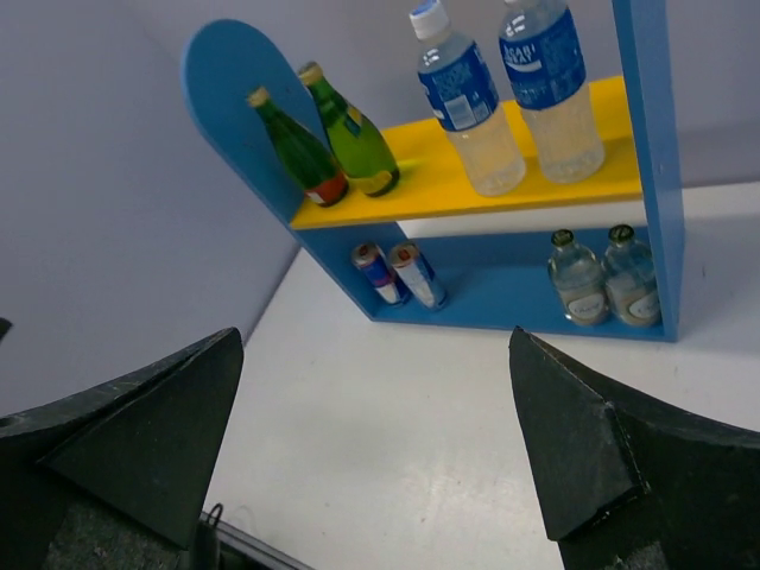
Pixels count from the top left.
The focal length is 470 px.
the depth at the can seen at 410,264? Roughly is fine. Use a full sentence.

The estimated depth of the can seen at 410,264 from the camera is 74 centimetres.

To grasp the can seen at 410,264, what opening width is needed? Roughly is fine. Use a full sentence.

The estimated width of the can seen at 410,264 is 5 centimetres.

